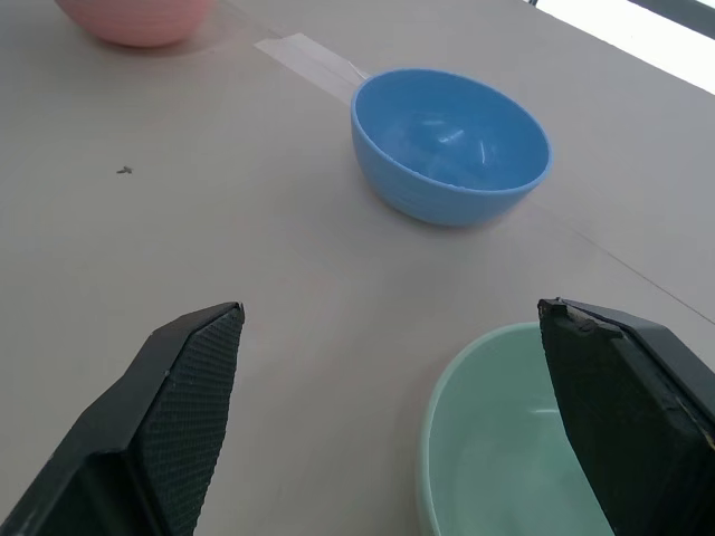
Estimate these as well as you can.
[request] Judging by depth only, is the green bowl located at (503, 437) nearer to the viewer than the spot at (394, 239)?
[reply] yes
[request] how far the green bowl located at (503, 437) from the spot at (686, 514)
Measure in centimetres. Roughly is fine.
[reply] 14 centimetres
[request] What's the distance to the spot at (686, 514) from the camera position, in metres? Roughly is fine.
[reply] 0.06 metres
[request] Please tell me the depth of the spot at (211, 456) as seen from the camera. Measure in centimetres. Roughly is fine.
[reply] 8 centimetres
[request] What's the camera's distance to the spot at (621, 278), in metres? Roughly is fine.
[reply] 0.31 metres
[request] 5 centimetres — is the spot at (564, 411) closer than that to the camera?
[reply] no
